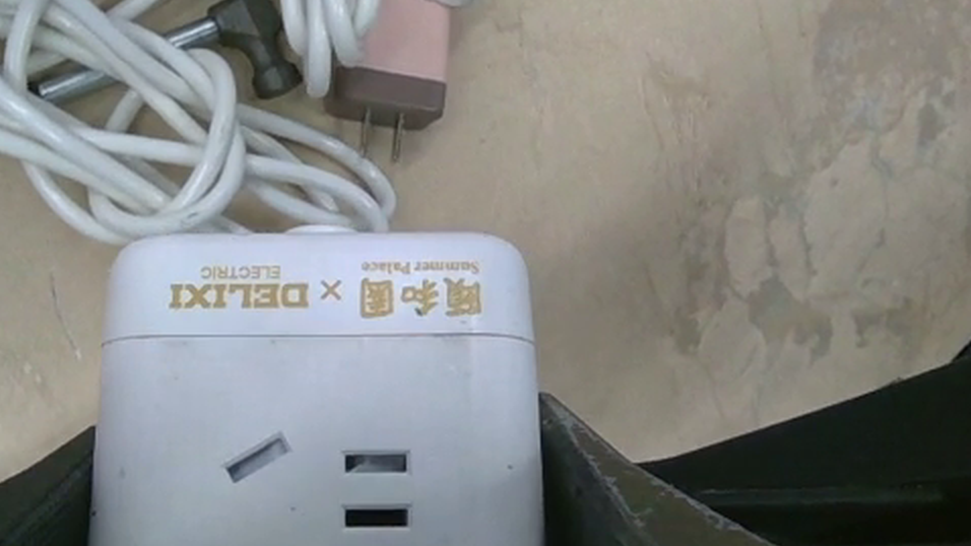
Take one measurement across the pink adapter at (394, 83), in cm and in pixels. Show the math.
Physical size ≈ 6.0 cm
Opposite edges: (360, 144), (441, 4)
Size in pixels = √((441 − 360)² + (144 − 4)²) = 162 px
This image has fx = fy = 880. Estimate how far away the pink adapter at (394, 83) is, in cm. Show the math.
Depth = focal length × physical size ÷ size in pixels = 880 × 6.0 ÷ 162 = 32.6 cm
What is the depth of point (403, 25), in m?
0.314
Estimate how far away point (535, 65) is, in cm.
35.7
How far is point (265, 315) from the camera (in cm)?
10.8
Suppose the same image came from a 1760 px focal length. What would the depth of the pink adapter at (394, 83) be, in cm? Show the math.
Depth = focal length × physical size ÷ size in pixels = 1760 × 6.0 ÷ 162 = 65.2 cm
